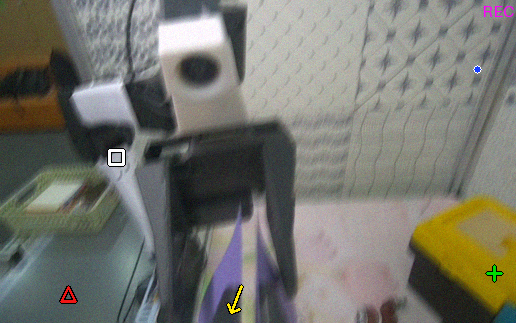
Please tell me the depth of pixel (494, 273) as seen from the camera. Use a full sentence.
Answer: The depth of pixel (494, 273) is 0.394 m.
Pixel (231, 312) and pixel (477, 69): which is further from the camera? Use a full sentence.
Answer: Comparing pixel (477, 69) and pixel (231, 312), the more distant object is pixel (477, 69).
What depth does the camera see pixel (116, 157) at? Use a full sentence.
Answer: In camera coordinates, pixel (116, 157) has a depth of 0.447 m.
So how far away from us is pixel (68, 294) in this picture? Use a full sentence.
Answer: The range from the camera to pixel (68, 294) is 0.571 m.
